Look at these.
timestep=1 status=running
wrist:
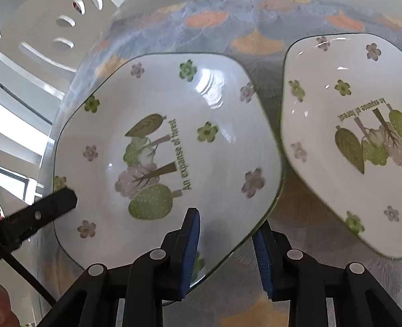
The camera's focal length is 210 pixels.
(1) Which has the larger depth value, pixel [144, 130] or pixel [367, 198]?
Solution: pixel [144, 130]
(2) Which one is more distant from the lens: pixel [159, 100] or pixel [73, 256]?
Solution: pixel [159, 100]
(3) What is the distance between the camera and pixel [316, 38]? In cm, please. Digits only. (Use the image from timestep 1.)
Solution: 13.3
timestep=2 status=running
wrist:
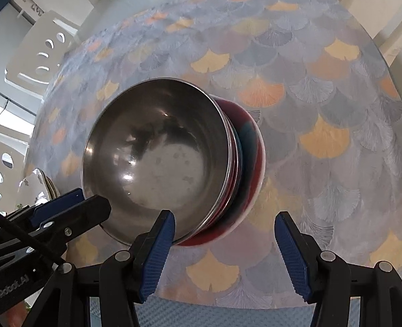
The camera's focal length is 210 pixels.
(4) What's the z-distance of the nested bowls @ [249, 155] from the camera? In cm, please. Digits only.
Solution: 14.0
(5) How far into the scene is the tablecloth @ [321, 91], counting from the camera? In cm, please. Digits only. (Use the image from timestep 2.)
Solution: 20.5
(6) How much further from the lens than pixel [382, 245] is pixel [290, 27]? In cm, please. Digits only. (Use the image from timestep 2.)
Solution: 10.9
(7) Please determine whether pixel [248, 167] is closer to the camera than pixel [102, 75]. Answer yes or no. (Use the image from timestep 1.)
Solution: yes
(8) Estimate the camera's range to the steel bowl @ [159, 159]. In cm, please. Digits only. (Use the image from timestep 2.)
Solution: 18.3
